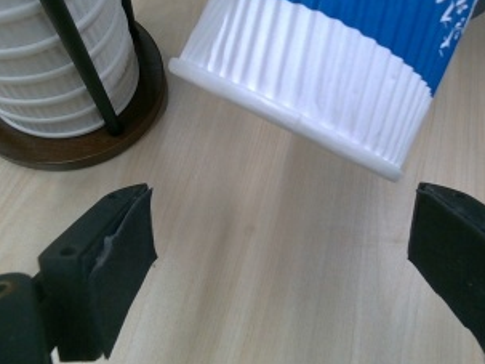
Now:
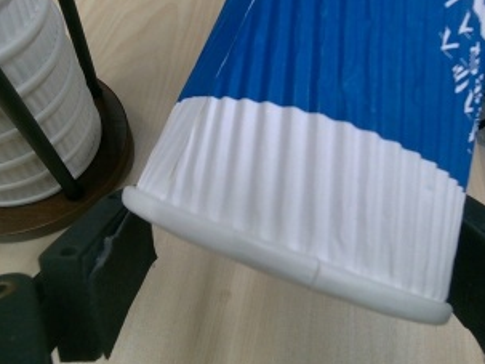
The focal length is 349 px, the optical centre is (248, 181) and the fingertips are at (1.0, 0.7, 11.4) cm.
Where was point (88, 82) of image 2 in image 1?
[128, 22]
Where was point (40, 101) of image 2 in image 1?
[92, 39]
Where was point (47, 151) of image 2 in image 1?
[96, 86]
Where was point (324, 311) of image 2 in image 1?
[337, 259]
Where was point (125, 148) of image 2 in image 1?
[160, 89]
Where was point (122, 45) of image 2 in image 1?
out of view
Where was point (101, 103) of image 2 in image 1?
[138, 45]
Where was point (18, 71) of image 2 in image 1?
[75, 8]
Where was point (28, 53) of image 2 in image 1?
out of view
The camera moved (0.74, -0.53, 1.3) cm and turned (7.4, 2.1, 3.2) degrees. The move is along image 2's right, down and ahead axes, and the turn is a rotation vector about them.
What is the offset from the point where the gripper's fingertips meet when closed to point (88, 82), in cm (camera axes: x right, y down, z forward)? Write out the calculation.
Match in image 1: (128, 22)
Lens distortion: small
Corrected for the turn = (128, 22) rotated by (-7.4, -2.1, -3.2) degrees = (112, 79)
Shift in x = 112 - 88 = 24 px
Pixels from centre = 112 - 248 = -136 px
Depth = (focal length × move right - pixels from centre × move ahead) / shift = (349 × 0.74 - (-136) × 1.3) / 24 = (258.26 - (-176.8)) / 24 = 435.06 / 24 = 18.1 cm
Right of the camera = (x - centre x) × depth / focal length = (88 - 248) × 18.1 / 349 = -8.3 cm
Down from the camera = (y - centre y) × depth / focal length = (82 - 181) × 18.1 / 349 = -5.1 cm
Offset = (right, down, depth) - fingertips = (-8.3, -5.1, 18.1) - (1.0, 0.7, 11.4) = (-9.3, -5.8, 6.7) cm
Between the fingers? no
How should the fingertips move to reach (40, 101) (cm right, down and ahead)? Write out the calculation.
Match in image 1: (92, 39)
Lens distortion: small
Corrected for the turn = (92, 39) rotated by (-7.4, -2.1, -3.2) degrees = (77, 96)
Shift in x = 77 - 40 = 37 px
Pixels from centre = 77 - 248 = -171 px
Depth = (focal length × move right - pixels from centre × move ahead) / shift = (349 × 0.74 - (-171) × 1.3) / 37 = (258.26 - (-222.3)) / 37 = 480.56 / 37 = 13.0 cm
Right of the camera = (x - centre x) × depth / focal length = (40 - 248) × 13.0 / 349 = -7.7 cm
Down from the camera = (y - centre y) × depth / focal length = (101 - 181) × 13.0 / 349 = -3.0 cm
Offset = (right, down, depth) - fingertips = (-7.7, -3.0, 13.0) - (1.0, 0.7, 11.4) = (-8.7, -3.7, 1.6) cm
Between the fingers? no
